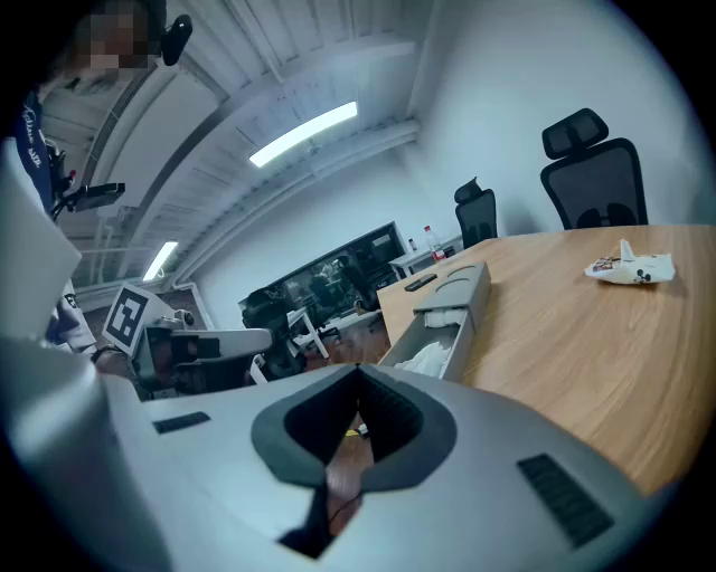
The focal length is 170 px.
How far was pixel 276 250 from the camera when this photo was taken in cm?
302.3

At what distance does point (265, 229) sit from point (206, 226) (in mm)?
1351

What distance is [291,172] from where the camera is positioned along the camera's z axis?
7.443 ft

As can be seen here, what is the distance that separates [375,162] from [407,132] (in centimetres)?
83.8

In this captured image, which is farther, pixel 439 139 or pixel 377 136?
pixel 377 136

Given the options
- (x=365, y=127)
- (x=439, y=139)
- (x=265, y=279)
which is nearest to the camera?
(x=439, y=139)

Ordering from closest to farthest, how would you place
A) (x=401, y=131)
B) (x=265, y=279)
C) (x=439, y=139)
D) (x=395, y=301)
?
(x=395, y=301) < (x=439, y=139) < (x=401, y=131) < (x=265, y=279)

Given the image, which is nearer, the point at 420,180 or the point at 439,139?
the point at 439,139

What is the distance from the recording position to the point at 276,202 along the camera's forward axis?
2.394 meters

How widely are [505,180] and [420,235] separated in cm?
165.6

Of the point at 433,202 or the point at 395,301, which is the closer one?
the point at 395,301

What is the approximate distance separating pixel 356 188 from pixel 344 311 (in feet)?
7.662

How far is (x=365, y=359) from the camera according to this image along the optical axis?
69.10 inches

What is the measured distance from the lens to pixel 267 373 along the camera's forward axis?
1218mm

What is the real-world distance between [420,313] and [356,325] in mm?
2669

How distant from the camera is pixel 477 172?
1467mm

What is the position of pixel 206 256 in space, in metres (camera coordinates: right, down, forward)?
(-2.983, -0.532, 2.616)

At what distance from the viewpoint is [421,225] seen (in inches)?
108.78

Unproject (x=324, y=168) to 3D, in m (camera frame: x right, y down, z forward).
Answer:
(-0.521, -1.745, 2.239)

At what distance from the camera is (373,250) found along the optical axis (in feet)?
10.008

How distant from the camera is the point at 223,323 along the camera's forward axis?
3.340 meters

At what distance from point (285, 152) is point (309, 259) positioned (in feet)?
6.083

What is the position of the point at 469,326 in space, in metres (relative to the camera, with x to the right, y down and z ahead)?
(0.183, 0.072, 0.249)
